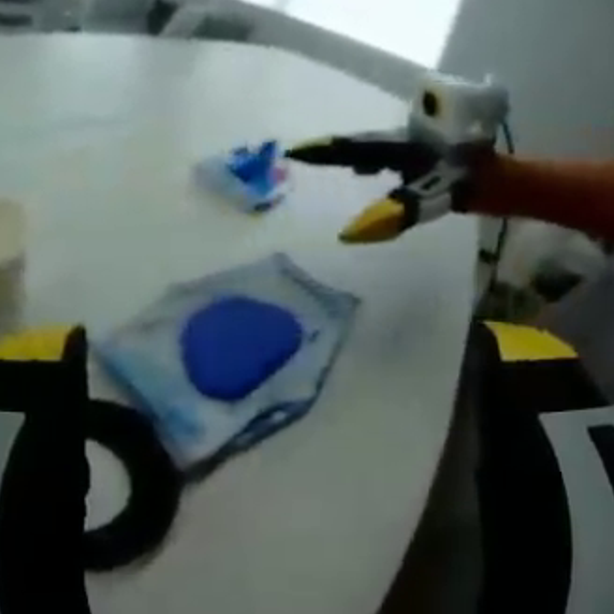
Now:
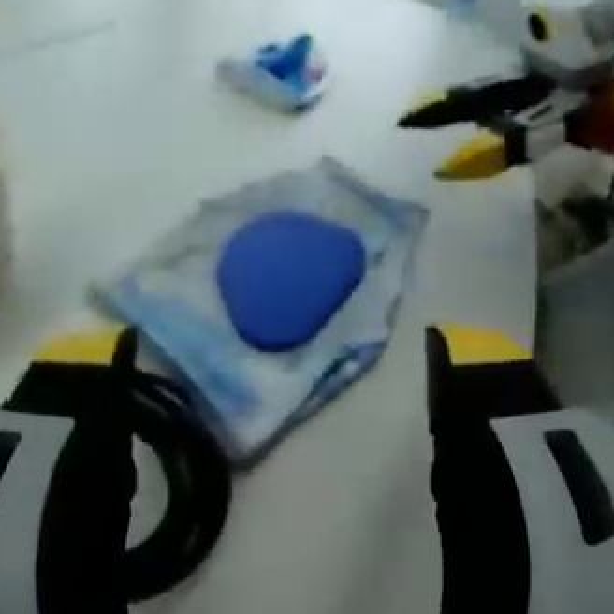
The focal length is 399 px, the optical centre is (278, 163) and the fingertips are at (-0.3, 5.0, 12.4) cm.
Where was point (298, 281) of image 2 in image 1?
[243, 350]
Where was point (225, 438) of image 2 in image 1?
[178, 456]
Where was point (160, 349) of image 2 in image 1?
[133, 389]
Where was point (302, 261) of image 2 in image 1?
[248, 335]
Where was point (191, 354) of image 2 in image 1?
[157, 396]
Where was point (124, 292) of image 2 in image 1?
[110, 348]
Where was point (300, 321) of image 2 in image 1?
[242, 378]
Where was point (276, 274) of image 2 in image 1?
[226, 343]
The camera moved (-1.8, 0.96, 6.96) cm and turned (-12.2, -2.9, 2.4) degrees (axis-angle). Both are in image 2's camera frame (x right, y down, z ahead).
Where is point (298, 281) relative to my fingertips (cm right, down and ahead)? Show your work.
In image 1: (243, 350)
Lens distortion: too large to triangulate
Estimated depth ~ 21.9 cm
Right of the camera ~ 1.1 cm
Down from the camera ~ 6.7 cm
Offset = (right, down, depth) - fingertips = (1.1, 6.7, 21.9) - (-0.3, 5.0, 12.4) = (1.4, 1.7, 9.5) cm
Between the fingers? no
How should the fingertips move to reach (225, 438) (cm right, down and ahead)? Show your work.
In image 1: (178, 456)
Lens distortion: too large to triangulate
Estimated depth ~ 13.1 cm
Right of the camera ~ -2.1 cm
Down from the camera ~ 11.0 cm
Offset = (right, down, depth) - fingertips = (-2.1, 11.0, 13.1) - (-0.3, 5.0, 12.4) = (-1.8, 6.0, 0.7) cm
Between the fingers? no
